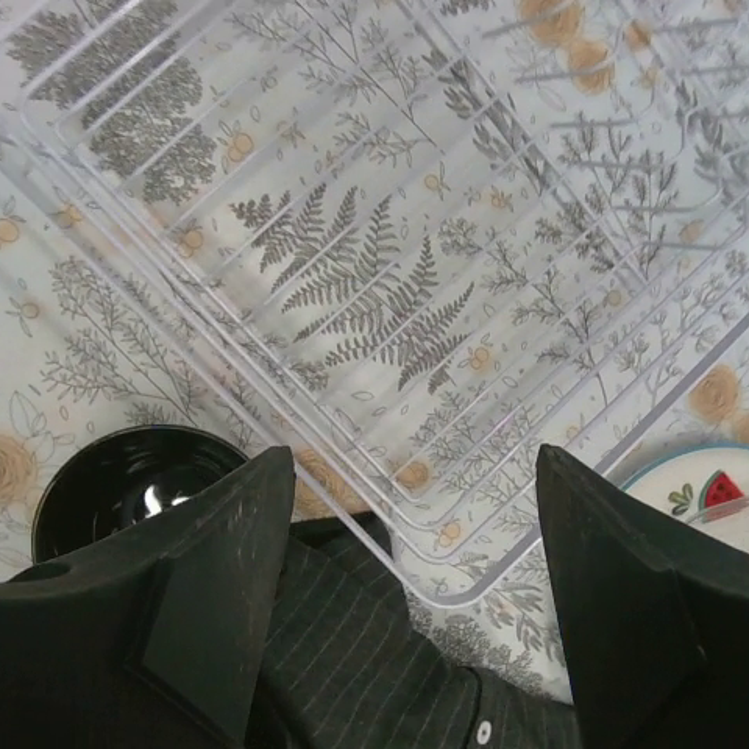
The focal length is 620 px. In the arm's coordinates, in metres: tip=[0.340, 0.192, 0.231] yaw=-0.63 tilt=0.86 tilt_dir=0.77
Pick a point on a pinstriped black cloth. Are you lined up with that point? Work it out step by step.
Pinstriped black cloth: pixel (354, 679)
Where the gripper would land if lowered vertically: (348, 402)
Error right in the picture: about -0.001 m
Error up in the picture: about -0.134 m
Picture right, in the arm's axes = (cos(yaw), sin(yaw)) = (cos(-0.63), sin(-0.63)) = (0.808, -0.589)
Picture up, in the arm's axes = (-sin(yaw), cos(yaw)) = (0.589, 0.808)
Move = error right * picture right + error up * picture up = -0.001 * (0.808, -0.589) + (-0.134) * (0.589, 0.808) = (-0.080, -0.108) m
New position = tip + move = (0.340, 0.192) + (-0.080, -0.108) = (0.260, 0.084) m
Length of the move = sqrt((-0.080)^2 + (-0.108)^2) = 0.134 m
Lined up (within 0.02 m)? 0.134 >= 0.02, so no
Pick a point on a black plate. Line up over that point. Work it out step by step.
Black plate: pixel (130, 475)
Where the gripper would land if lowered vertically: (348, 402)
Error right in the picture: about -0.115 m
Error up in the picture: about -0.036 m
Picture right, in the arm's axes = (cos(yaw), sin(yaw)) = (cos(-0.63), sin(-0.63)) = (0.808, -0.589)
Picture up, in the arm's axes = (-sin(yaw), cos(yaw)) = (0.589, 0.808)
Move = error right * picture right + error up * picture up = -0.115 * (0.808, -0.589) + (-0.036) * (0.589, 0.808) = (-0.114, 0.039) m
New position = tip + move = (0.340, 0.192) + (-0.114, 0.039) = (0.226, 0.231) m
Length of the move = sqrt((-0.114)^2 + 0.039^2) = 0.120 m
Lined up to begin with (within 0.02 m)? 0.120 >= 0.02, so no
